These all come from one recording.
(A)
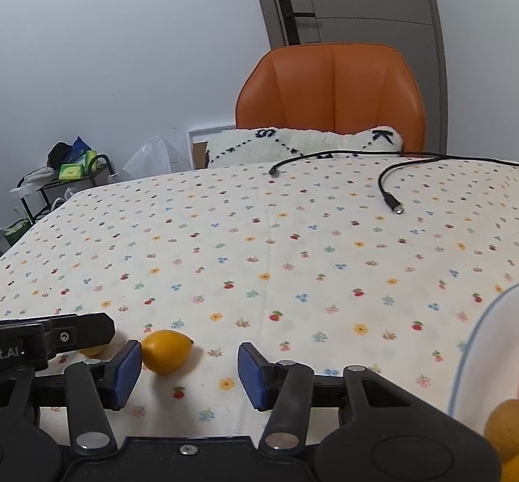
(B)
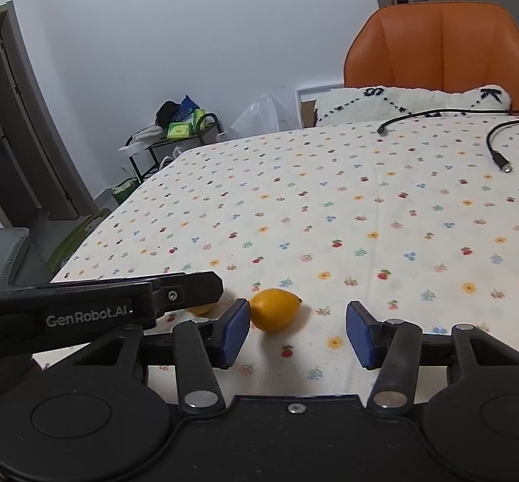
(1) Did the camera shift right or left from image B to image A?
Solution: right
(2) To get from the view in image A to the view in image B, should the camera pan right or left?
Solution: left
